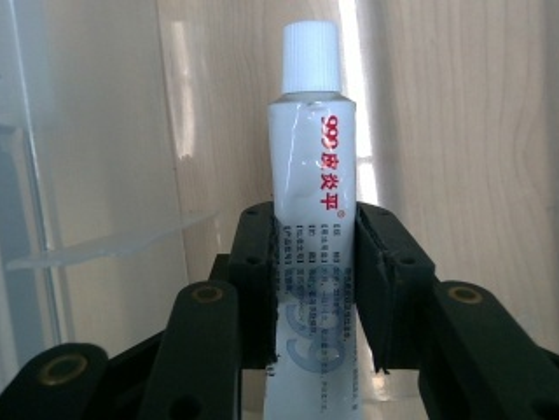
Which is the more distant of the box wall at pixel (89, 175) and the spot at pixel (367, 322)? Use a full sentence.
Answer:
Between the box wall at pixel (89, 175) and the spot at pixel (367, 322), the more distant from the lens is the box wall at pixel (89, 175).
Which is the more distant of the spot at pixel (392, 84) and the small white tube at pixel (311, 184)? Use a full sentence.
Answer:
Between the spot at pixel (392, 84) and the small white tube at pixel (311, 184), the more distant from the lens is the spot at pixel (392, 84).
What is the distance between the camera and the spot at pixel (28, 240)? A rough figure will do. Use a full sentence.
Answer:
By my estimate, the spot at pixel (28, 240) is 17 cm from the camera.
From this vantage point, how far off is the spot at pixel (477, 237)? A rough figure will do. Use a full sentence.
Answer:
The camera is separated from the spot at pixel (477, 237) by 17 cm.
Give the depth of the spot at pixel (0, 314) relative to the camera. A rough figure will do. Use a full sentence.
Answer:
In this image, the depth of the spot at pixel (0, 314) is roughly 17 cm.
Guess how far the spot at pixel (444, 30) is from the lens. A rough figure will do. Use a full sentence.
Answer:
The estimated depth of the spot at pixel (444, 30) from the camera is 16 cm.
